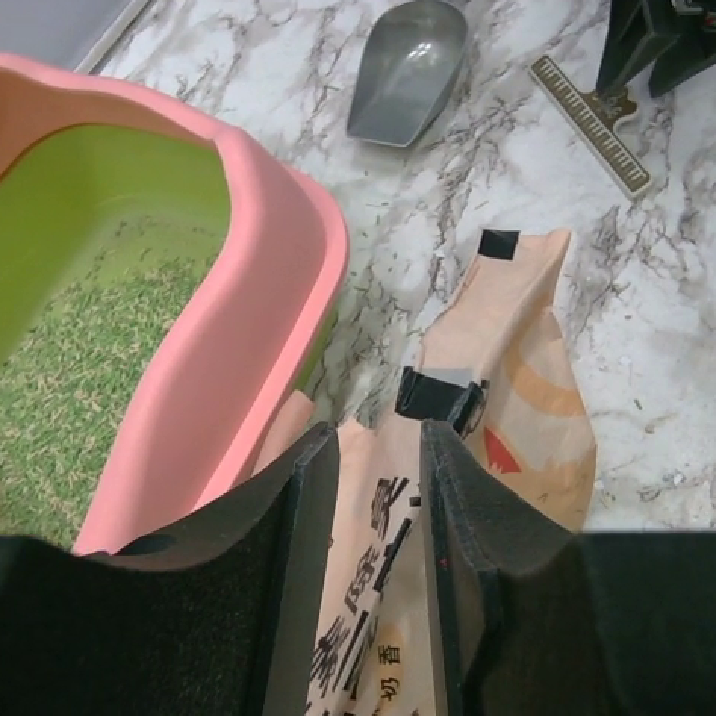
How far should I advance the hand so its fingertips are level with the grey scoop at (417, 46)? That'd be 43.7 cm.
is the grey scoop at (417, 46) more right than the gripper fingers Yes.
